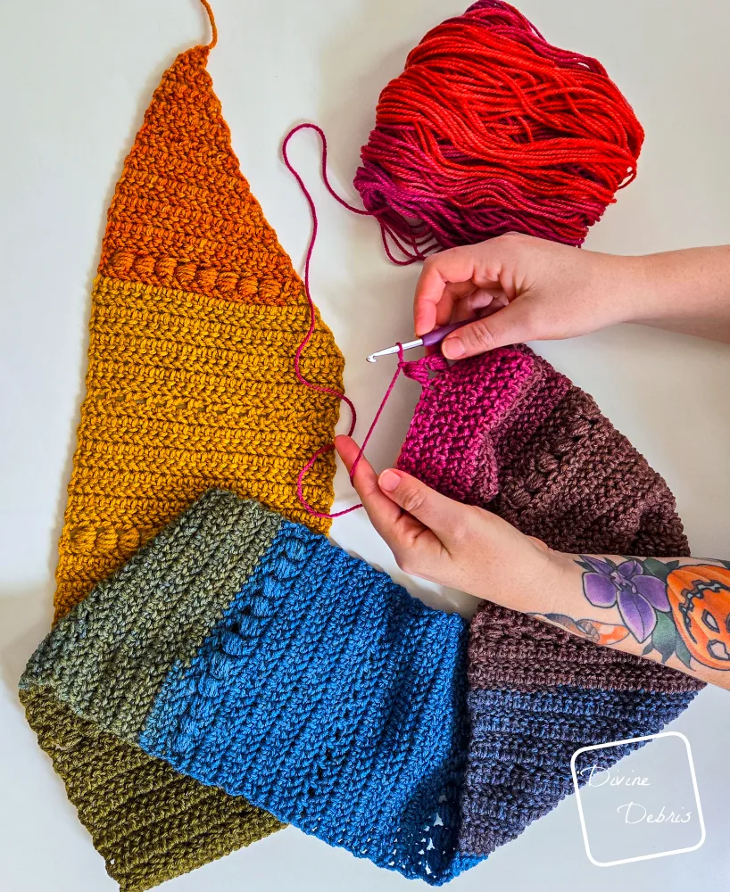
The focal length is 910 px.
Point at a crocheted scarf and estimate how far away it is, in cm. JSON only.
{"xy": [573, 510], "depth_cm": 58.5}
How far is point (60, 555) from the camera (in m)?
0.598
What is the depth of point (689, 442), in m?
0.613
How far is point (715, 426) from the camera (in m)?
0.614
